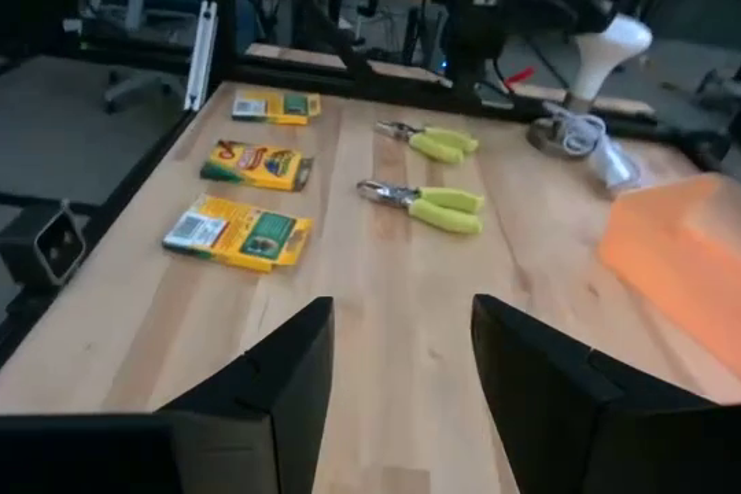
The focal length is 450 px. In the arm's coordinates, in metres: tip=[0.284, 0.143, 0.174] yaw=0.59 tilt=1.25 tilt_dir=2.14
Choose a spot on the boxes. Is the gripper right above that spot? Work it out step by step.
Boxes: pixel (238, 228)
Spot straight below the gripper: below the picture
Offset right in the picture ≈ -0.117 m
Offset up in the picture ≈ 0.243 m
Picture right, in the arm's axes = (cos(yaw), sin(yaw)) = (cos(0.59), sin(0.59)) = (0.831, 0.556)
Picture up, in the arm's axes = (-sin(yaw), cos(yaw)) = (-0.556, 0.831)
Move = offset right * picture right + offset up * picture up = -0.117 * (0.831, 0.556) + 0.243 * (-0.556, 0.831) = (-0.232, 0.137) m
Goal = tip + move = (0.284, 0.143) + (-0.232, 0.137) = (0.052, 0.280) m
Length of the move = sqrt((-0.232)^2 + 0.137^2) = 0.269 m
Lined up (within 0.02 m)? 0.269 >= 0.02, so no
